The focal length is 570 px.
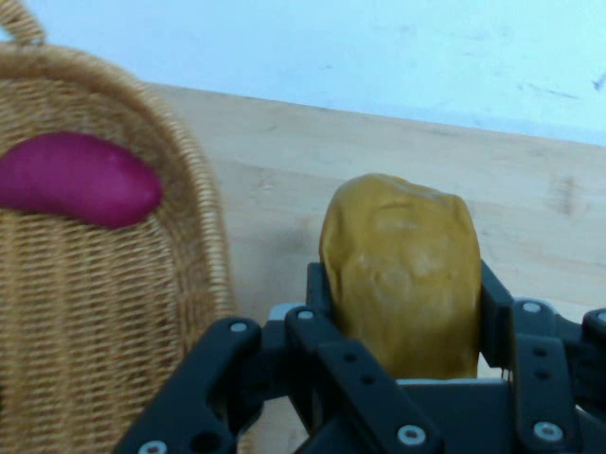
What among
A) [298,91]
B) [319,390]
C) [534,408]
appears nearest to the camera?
[534,408]

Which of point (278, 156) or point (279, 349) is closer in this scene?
point (279, 349)

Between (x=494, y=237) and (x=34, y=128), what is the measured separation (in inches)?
11.06

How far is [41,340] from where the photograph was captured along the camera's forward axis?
331mm

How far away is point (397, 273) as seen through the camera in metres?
0.166

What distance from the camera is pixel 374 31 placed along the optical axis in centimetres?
37.2

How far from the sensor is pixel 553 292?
1.020 ft

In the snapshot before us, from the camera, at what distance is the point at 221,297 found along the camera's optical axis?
0.819 feet

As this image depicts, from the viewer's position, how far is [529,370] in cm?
11.2

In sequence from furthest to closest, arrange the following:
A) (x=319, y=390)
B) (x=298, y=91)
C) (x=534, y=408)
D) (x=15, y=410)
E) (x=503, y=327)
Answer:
1. (x=298, y=91)
2. (x=15, y=410)
3. (x=503, y=327)
4. (x=319, y=390)
5. (x=534, y=408)

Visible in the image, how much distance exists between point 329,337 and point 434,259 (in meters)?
0.050

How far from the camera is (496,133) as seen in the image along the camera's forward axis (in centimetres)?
34.4

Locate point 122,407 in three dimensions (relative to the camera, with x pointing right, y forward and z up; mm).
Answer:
(-98, 314, -99)

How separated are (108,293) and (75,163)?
0.259 feet

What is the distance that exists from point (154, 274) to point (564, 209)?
9.33 inches

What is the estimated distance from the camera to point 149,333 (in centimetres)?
32.5

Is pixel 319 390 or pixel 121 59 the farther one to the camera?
pixel 121 59

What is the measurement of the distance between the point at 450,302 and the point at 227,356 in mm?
70

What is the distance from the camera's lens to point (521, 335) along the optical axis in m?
0.126

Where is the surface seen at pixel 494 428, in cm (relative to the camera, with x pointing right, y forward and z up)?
(3.4, 10.4, -3.7)

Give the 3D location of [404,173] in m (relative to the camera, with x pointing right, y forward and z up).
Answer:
(0.060, 0.341, 0.032)

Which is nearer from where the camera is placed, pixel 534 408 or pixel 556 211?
pixel 534 408

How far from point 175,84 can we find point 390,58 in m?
0.142
